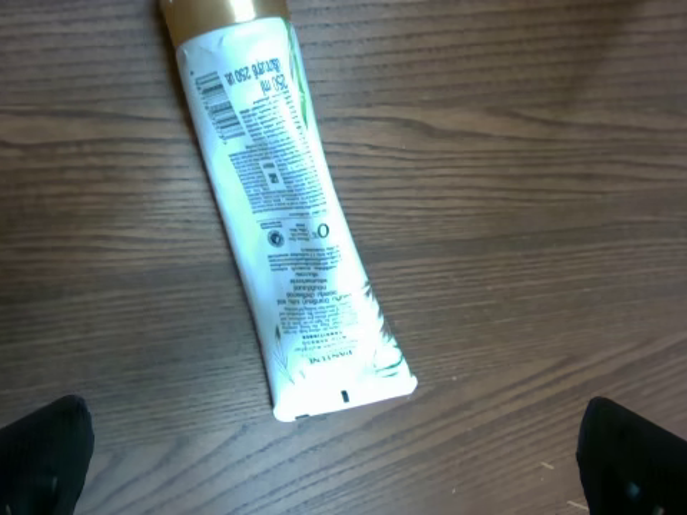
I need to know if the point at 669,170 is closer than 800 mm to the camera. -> yes
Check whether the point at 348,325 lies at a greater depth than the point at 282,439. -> no
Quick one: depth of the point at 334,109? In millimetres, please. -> Along the camera's viewing axis, the point at 334,109 is 232 mm out.
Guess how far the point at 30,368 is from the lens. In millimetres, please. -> Along the camera's viewing axis, the point at 30,368 is 206 mm out.
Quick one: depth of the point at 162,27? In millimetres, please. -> The camera depth at the point at 162,27 is 198 mm.
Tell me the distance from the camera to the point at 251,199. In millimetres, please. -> In this image, the depth of the point at 251,199 is roughly 205 mm.
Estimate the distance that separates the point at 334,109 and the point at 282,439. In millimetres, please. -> The point at 334,109 and the point at 282,439 sit about 181 mm from each other.
